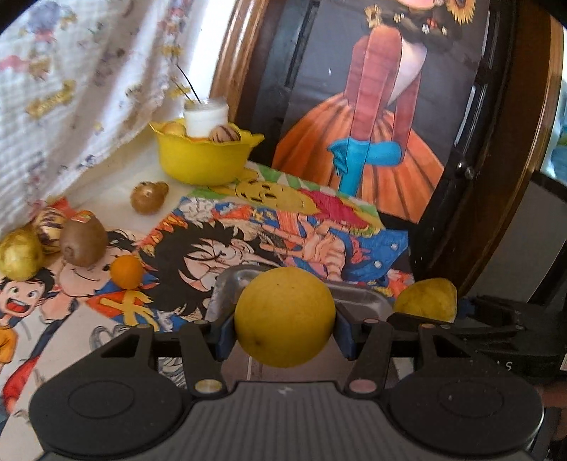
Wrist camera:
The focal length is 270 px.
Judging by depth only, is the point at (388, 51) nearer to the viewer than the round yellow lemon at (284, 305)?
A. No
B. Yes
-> A. No
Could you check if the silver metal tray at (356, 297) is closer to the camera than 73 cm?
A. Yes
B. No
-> A. Yes
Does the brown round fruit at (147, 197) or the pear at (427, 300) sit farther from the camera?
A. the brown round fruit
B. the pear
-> A. the brown round fruit
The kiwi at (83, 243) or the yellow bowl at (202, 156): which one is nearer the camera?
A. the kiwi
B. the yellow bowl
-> A. the kiwi
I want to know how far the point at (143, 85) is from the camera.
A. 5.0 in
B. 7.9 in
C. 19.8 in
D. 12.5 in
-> D. 12.5 in
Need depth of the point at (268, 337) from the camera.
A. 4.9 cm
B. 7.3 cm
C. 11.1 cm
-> C. 11.1 cm
